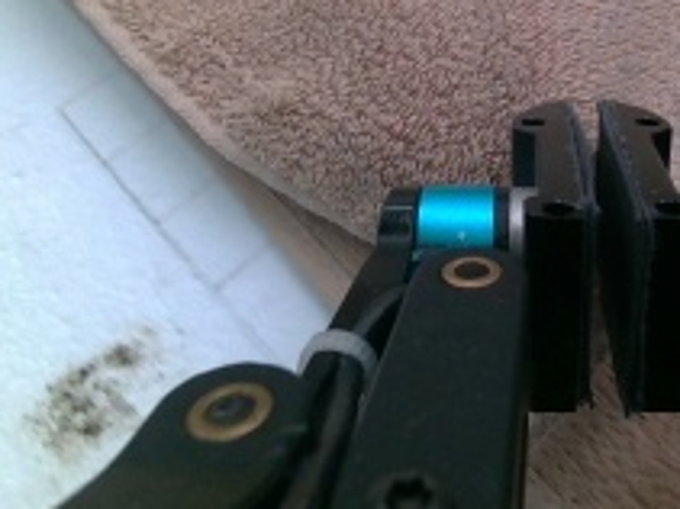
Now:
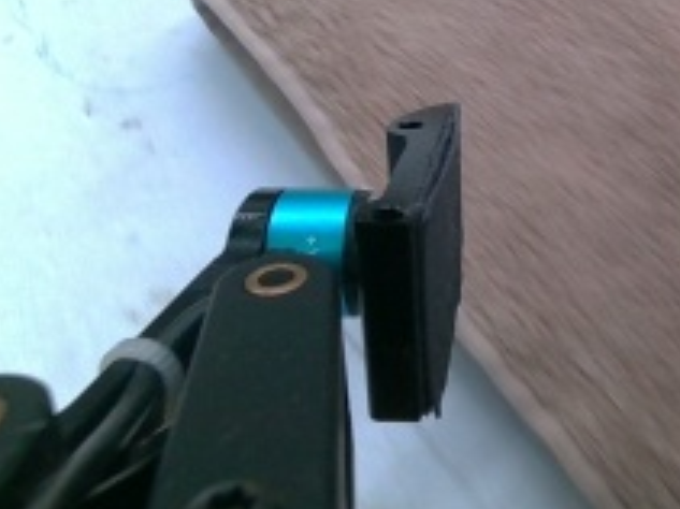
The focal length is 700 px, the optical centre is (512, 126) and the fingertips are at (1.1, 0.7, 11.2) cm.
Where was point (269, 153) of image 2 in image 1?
[66, 48]
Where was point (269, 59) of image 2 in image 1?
out of view
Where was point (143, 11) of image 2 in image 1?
out of view
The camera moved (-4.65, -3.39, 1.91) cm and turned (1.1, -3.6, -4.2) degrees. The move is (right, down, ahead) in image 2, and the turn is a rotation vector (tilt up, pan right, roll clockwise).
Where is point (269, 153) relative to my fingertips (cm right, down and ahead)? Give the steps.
In image 1: (66, 48)
Lens distortion: small
Corrected for the turn = (66, 48) rotated by (-1.1, 3.6, 4.2) degrees = (132, 35)
Disparity in x = 132 - 269 = -137 px
Pixels from centre = 132 - 512 = -380 px
Depth = (focal length * move right - pixels from centre * move ahead) / disparity = (700 * (-4.65) - (-380) * 1.91) / (-137) = (-3255 - (-725.8)) / (-137) = -2529.2 / (-137) = 18.5 cm
Right of the camera = (x - centre x) * depth / focal length = (269 - 512) * 18.5 / 700 = -6.4 cm
Down from the camera = (y - centre y) * depth / focal length = (153 - 126) * 18.5 / 700 = 0.7 cm
From the fingertips = (right, down, depth) - fingertips = (-6.4, 0.7, 18.5) - (1.1, 0.7, 11.2) = (-7.5, 0.0, 7.3) cm
Between the fingers? no
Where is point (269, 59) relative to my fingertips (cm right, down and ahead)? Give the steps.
In image 1: out of view, so can't triangulate
Estimated depth ~ 18.4 cm
Right of the camera = (x - centre x) * depth / focal length = (269 - 512) * 18.4 / 700 = -6.4 cm
Down from the camera = (y - centre y) * depth / focal length = (59 - 126) * 18.4 / 700 = -1.8 cm
From the fingertips = (right, down, depth) - fingertips = (-6.4, -1.8, 18.4) - (1.1, 0.7, 11.2) = (-7.5, -2.5, 7.2) cm
Between the fingers? no
